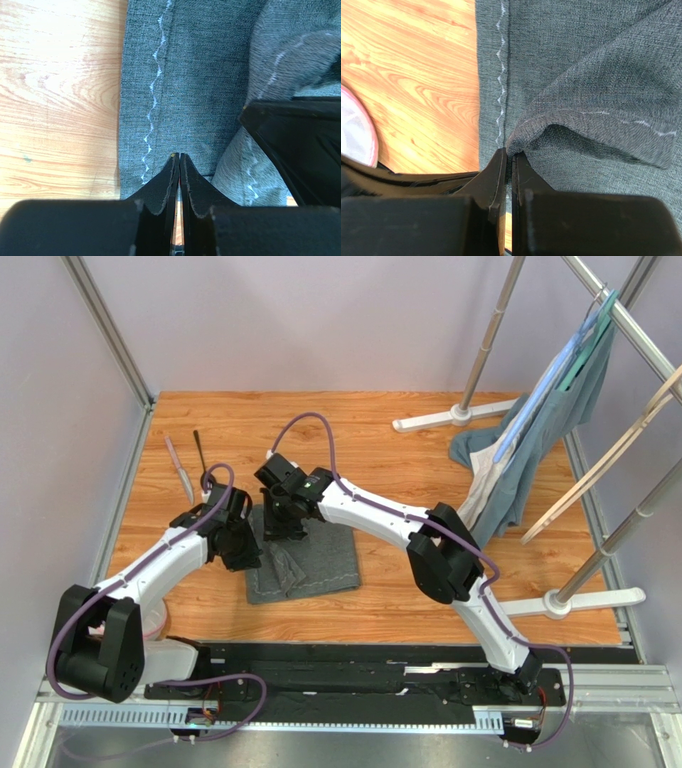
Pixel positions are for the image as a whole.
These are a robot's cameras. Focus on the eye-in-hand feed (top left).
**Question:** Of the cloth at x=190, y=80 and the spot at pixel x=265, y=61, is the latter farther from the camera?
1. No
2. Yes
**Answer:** 1

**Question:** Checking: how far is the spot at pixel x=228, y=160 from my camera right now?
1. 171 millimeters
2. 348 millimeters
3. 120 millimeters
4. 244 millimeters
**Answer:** 1

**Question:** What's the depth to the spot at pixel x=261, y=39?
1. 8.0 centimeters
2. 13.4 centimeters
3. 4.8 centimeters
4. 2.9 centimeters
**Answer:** 2

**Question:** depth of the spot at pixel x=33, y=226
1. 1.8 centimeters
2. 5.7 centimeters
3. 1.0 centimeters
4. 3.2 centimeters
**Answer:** 4

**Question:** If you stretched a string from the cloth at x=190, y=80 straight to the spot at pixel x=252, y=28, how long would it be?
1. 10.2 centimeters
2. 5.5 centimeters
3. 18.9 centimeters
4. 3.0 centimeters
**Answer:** 2

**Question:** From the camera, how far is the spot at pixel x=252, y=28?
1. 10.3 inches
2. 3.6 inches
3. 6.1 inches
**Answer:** 3

